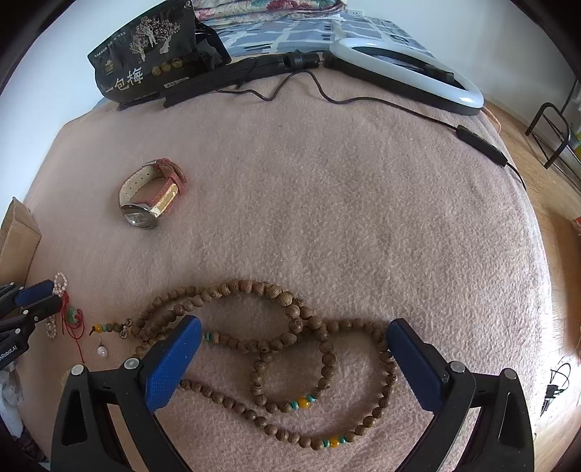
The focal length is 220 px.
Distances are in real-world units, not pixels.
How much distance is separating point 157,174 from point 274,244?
0.424 ft

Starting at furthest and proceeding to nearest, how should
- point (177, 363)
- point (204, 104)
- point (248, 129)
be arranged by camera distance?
1. point (204, 104)
2. point (248, 129)
3. point (177, 363)

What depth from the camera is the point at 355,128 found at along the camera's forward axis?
16.7 cm

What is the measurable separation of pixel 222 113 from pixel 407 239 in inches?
8.23

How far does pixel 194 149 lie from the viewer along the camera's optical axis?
17.1 cm

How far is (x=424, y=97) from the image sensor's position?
7.02 inches

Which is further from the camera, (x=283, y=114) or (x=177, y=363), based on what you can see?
(x=283, y=114)

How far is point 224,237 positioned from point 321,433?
12.7 centimetres

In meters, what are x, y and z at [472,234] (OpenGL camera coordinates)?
(0.130, 0.013, -0.122)

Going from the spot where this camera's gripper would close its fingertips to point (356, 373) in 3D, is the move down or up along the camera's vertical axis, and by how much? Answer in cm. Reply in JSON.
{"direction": "down", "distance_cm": 2.6}

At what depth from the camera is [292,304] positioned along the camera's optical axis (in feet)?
0.366

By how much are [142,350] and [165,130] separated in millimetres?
222

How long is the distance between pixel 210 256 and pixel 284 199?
0.059m

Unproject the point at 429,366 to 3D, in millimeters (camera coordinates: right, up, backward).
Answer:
(52, -44, -65)

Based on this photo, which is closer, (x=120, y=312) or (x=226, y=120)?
(x=120, y=312)

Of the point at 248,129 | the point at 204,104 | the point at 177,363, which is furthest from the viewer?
the point at 204,104

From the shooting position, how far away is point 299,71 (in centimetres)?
21.3

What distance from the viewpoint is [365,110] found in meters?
0.179

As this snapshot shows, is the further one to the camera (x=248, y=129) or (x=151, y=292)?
(x=248, y=129)

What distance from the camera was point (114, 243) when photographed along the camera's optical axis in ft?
0.463

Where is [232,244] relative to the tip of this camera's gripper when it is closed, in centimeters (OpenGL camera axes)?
(-3.7, 4.1, -0.2)

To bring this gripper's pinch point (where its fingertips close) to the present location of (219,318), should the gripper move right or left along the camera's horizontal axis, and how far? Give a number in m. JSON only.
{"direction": "left", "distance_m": 0.042}

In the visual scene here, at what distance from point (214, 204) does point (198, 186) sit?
26 millimetres

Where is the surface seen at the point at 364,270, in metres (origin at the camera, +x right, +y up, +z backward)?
(0.040, -0.010, -0.120)

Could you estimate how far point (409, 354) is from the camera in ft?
0.263

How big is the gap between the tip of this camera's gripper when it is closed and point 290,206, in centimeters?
6.6

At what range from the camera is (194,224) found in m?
0.140
